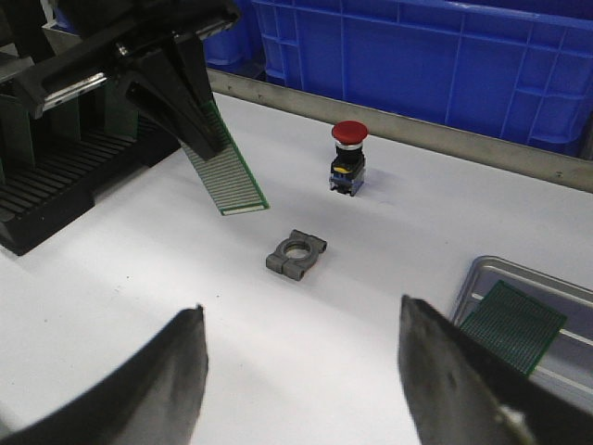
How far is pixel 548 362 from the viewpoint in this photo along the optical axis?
354 millimetres

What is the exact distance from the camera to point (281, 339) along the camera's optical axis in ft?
1.244

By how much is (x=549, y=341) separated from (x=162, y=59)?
0.354 m

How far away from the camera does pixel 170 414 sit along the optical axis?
88mm

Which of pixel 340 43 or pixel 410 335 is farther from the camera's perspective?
pixel 340 43

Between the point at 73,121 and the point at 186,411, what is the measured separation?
56.5 cm

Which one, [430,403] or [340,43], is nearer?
[430,403]

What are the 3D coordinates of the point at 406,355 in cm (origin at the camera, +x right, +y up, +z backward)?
(2.7, -3.4, -11.0)

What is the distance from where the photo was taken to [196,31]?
0.302 m

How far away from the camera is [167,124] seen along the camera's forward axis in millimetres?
305

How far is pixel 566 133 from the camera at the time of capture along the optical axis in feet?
1.621

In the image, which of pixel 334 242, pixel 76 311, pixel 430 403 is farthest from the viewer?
pixel 334 242

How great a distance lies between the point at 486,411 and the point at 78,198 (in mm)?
511

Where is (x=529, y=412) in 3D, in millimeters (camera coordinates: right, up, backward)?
(34, -29, -67)

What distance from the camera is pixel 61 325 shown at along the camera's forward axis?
39.8 cm

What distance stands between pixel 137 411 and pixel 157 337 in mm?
24

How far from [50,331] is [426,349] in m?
0.388

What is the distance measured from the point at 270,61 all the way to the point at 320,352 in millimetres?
427

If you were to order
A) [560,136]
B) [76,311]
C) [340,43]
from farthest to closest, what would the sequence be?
[340,43] > [560,136] > [76,311]

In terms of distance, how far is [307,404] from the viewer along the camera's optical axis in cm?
33.8

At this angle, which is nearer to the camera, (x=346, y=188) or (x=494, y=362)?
(x=494, y=362)

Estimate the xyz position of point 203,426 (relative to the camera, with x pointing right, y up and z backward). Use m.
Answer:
(-0.064, -0.153, -0.328)

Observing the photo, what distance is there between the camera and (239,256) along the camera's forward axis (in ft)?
1.482
